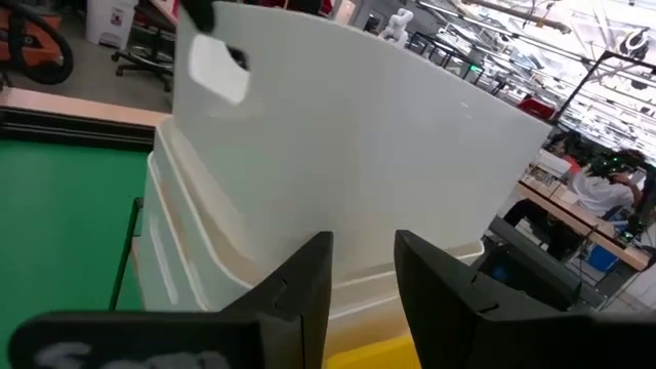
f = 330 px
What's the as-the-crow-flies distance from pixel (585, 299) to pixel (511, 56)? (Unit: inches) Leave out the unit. 148.4
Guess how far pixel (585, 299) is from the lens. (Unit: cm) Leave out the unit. 196.3
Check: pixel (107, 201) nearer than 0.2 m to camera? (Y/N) N.
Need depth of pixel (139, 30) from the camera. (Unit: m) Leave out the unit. 3.215
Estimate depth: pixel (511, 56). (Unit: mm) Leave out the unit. 4595
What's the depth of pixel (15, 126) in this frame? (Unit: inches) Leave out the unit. 18.4
